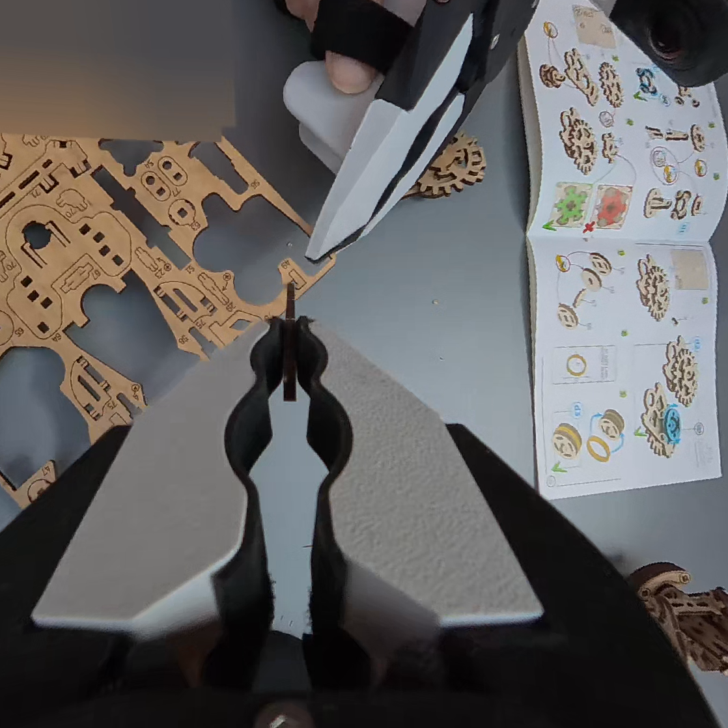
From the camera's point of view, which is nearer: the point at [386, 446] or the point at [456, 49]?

point at [386, 446]

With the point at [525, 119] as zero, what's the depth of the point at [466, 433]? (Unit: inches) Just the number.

-8.7

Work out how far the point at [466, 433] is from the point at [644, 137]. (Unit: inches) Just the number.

12.4

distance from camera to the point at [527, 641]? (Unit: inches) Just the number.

2.5

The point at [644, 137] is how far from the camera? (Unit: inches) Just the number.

13.3

